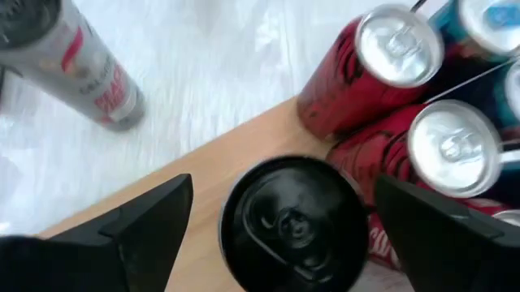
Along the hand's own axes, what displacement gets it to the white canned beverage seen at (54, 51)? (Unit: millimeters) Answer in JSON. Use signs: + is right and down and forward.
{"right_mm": -129, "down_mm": -53, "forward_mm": 66}
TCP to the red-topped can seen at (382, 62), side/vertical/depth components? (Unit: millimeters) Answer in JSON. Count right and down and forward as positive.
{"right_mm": 61, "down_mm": -47, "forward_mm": 64}
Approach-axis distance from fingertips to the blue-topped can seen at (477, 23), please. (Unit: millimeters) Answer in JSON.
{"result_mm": 73}
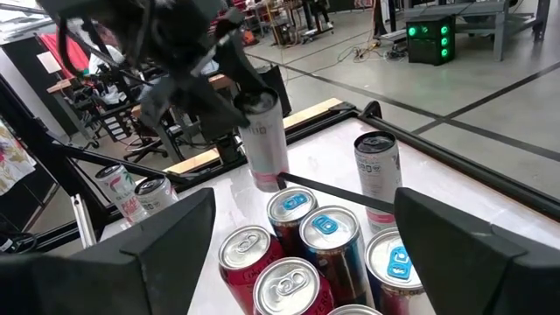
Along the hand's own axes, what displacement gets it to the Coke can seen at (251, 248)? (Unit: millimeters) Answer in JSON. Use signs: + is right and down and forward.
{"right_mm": -36, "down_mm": 119, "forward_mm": 124}
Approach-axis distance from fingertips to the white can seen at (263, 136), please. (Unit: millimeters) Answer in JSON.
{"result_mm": 219}
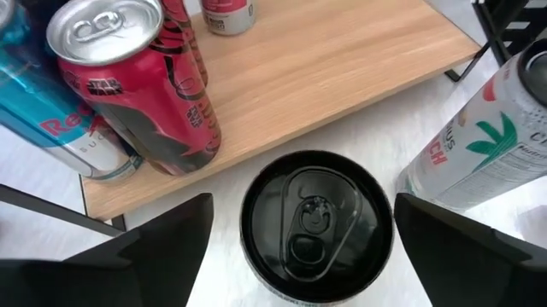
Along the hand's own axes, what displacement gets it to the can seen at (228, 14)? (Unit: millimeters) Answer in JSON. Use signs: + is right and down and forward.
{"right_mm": -58, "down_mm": -95, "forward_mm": 208}
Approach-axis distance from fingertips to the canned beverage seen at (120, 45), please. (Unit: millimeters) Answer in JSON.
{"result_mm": 38}
